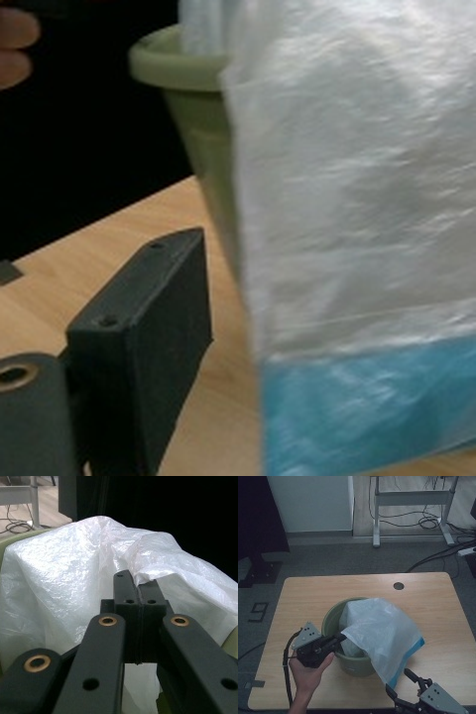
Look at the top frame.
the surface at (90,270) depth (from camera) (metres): 0.489
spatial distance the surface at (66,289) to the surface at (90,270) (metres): 0.028
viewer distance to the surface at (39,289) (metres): 0.479
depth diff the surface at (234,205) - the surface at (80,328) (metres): 0.145
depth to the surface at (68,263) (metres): 0.511
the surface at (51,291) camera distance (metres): 0.472
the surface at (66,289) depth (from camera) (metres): 0.470
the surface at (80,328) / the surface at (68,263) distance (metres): 0.456
